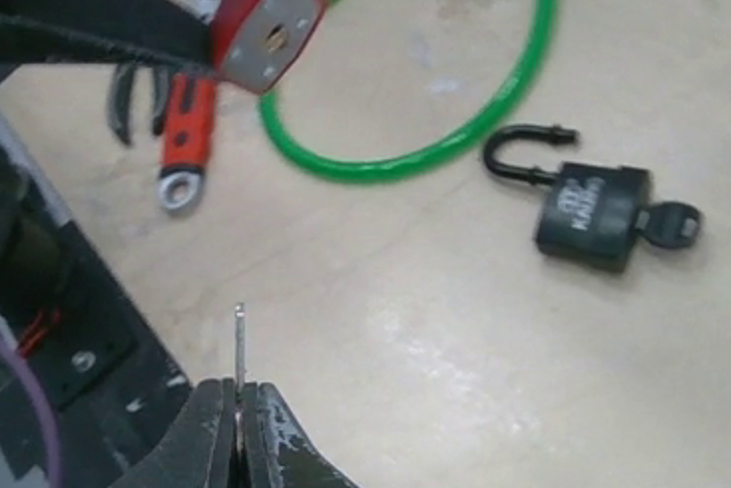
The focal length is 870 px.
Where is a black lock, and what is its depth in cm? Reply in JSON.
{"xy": [598, 212], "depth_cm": 45.5}
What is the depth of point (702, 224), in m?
0.455
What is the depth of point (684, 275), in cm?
45.0
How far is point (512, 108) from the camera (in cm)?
53.6
